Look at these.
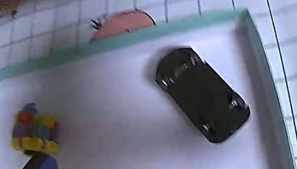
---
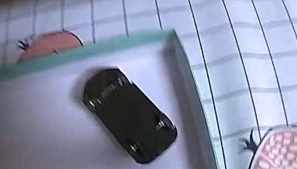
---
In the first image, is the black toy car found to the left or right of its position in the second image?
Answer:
Right.
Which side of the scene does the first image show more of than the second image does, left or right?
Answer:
Left.
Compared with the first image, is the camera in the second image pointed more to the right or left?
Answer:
Right.
